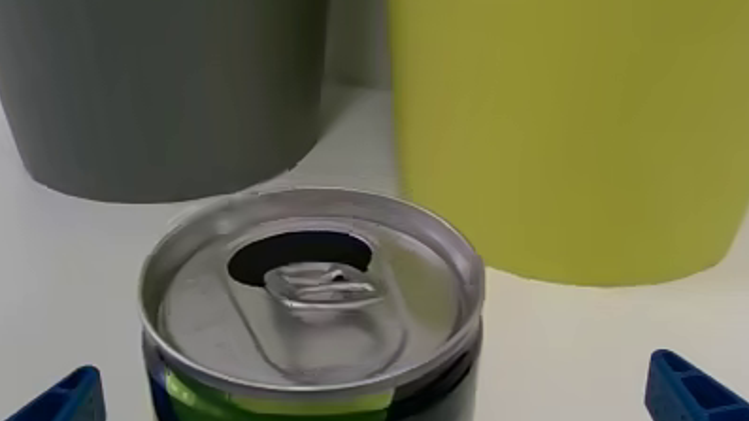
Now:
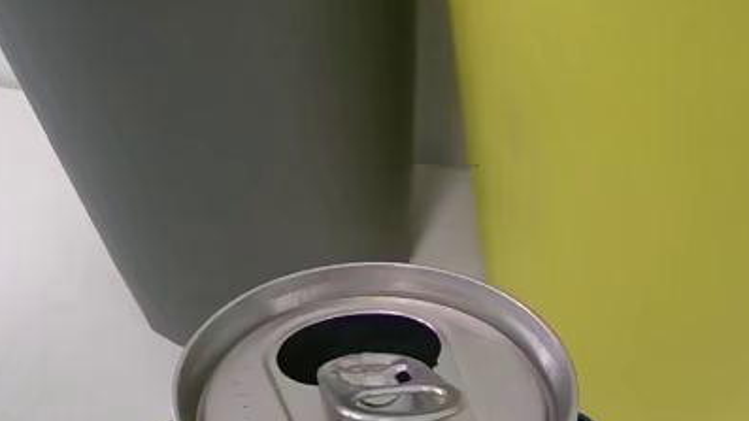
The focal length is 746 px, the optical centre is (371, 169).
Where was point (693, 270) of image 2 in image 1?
out of view
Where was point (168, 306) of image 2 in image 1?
[60, 137]
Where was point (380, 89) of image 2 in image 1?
out of view
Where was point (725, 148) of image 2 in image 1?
out of view
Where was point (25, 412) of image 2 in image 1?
out of view
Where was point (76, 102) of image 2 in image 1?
out of view
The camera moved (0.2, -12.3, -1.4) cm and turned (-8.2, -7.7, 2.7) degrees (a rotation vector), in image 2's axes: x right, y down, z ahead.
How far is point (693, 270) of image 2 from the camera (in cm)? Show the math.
In image 1: out of view, so can't triangulate
Estimated depth ≈ 22.4 cm
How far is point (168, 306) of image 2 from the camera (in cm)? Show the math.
In image 1: (60, 137)
Lens distortion: small
With the camera's turn undone = (60, 137) rotated by (8.2, 7.7, -2.7) degrees = (165, 45)
Parallax in y = 45 - 306 = -261 px
Pixels from centre = 45 - 169 = -124 px
Depth = (focal length · move down - pixels from centre · move ahead) / parallax = (746 · (-12.3) - (-124) · (-1.4)) / (-261) = (-9175.8 - 173.6) / (-261) = -9349.4 / (-261) = 35.8 cm
